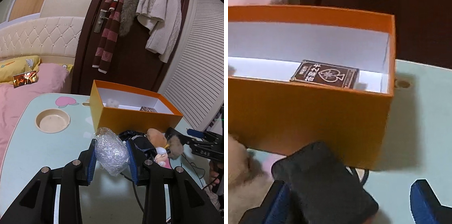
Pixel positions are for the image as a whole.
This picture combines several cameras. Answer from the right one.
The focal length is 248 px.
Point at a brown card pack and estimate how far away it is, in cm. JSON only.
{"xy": [325, 75], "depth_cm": 21.5}
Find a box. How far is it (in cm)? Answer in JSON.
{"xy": [269, 105], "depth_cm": 14.0}
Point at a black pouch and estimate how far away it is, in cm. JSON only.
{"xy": [325, 194], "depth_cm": 12.8}
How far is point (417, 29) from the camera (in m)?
0.77
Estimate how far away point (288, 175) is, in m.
0.13
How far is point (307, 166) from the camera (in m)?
0.14
